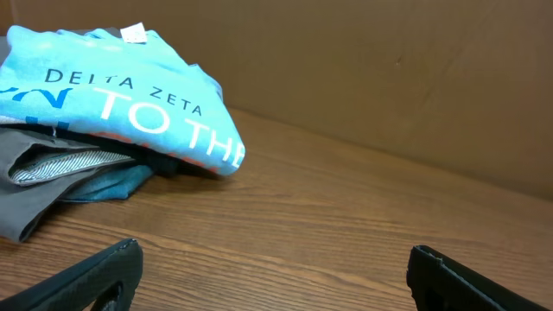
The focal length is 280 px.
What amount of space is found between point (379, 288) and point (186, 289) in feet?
0.698

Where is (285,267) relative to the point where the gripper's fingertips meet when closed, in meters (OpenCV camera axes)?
(0.010, 0.086, 0.205)

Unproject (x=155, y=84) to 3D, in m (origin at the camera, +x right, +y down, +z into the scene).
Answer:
(-0.130, -0.077, 0.300)

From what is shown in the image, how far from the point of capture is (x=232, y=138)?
0.350m

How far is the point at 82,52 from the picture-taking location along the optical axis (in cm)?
28.0

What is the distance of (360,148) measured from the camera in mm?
648

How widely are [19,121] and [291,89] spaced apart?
0.446 meters

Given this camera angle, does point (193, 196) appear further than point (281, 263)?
Yes

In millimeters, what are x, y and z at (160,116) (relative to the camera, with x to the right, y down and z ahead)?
(-119, -41, 284)

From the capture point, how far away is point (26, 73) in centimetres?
25.4

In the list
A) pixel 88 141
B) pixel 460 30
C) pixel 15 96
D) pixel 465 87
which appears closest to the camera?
pixel 15 96

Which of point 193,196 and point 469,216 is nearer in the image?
point 193,196

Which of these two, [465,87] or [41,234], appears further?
[465,87]

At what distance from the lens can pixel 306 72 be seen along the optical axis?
0.564m

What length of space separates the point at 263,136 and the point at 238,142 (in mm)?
188

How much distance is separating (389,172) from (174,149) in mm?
453

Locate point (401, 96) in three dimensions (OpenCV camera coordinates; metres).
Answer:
(0.263, -0.127, 0.593)

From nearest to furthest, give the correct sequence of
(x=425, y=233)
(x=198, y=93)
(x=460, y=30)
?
1. (x=198, y=93)
2. (x=425, y=233)
3. (x=460, y=30)

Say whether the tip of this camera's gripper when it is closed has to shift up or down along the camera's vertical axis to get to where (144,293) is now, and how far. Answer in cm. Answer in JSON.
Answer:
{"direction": "down", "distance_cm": 8.1}

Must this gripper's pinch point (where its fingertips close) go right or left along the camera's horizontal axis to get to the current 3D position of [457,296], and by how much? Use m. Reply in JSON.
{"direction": "right", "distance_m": 0.047}

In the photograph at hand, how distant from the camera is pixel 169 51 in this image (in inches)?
14.15

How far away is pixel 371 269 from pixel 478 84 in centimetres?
47.9

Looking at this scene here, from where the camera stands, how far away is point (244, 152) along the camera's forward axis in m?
0.358

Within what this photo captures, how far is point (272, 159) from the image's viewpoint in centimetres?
48.1

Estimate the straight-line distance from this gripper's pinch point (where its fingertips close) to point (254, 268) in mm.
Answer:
210

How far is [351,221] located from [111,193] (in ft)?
1.011

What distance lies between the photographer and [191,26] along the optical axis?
0.517 m
